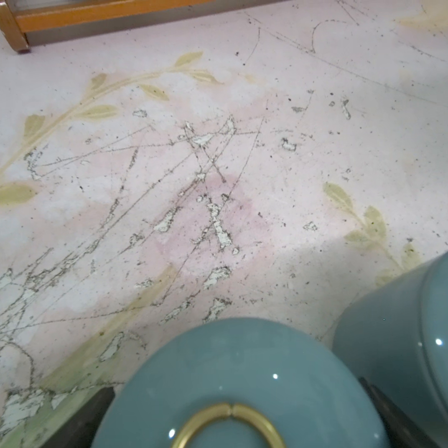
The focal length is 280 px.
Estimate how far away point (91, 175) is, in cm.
18.2
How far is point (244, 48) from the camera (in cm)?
24.9
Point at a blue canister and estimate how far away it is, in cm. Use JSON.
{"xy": [241, 410], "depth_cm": 5.8}
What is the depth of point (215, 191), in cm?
18.7
